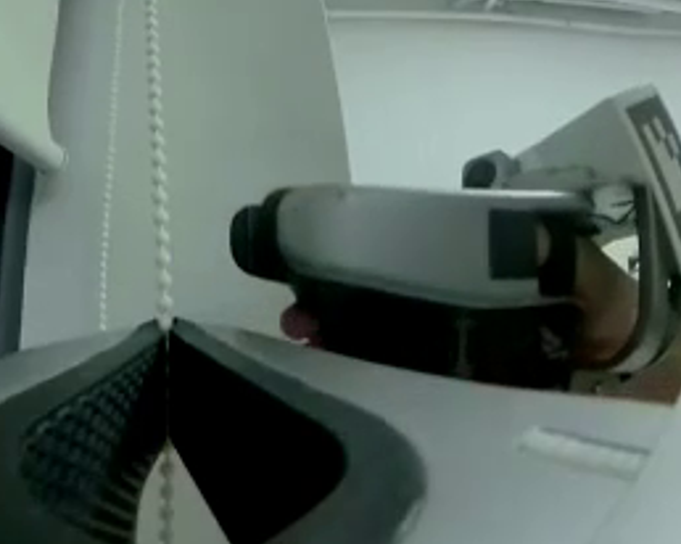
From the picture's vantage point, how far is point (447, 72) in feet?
6.942

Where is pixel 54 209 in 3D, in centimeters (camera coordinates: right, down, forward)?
(-18.7, -3.2, 21.9)

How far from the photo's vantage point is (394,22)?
2034mm

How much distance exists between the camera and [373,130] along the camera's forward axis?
202.0cm

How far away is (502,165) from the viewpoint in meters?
0.189

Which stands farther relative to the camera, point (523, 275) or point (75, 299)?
point (75, 299)

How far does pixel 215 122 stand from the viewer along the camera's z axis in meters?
0.248

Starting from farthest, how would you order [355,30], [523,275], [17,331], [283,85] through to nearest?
[355,30] → [283,85] → [17,331] → [523,275]

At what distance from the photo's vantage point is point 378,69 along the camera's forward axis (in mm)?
2017

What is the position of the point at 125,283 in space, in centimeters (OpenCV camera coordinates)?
(-13.2, 1.4, 23.4)

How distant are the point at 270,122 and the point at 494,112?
2.263 metres

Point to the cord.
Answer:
(157, 104)

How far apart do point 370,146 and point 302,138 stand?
1843mm

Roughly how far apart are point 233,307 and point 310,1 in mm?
236

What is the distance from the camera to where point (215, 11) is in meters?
0.249

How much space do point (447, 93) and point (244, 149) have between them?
2.150 metres

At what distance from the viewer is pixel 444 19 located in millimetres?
2109

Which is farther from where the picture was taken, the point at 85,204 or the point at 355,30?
the point at 355,30
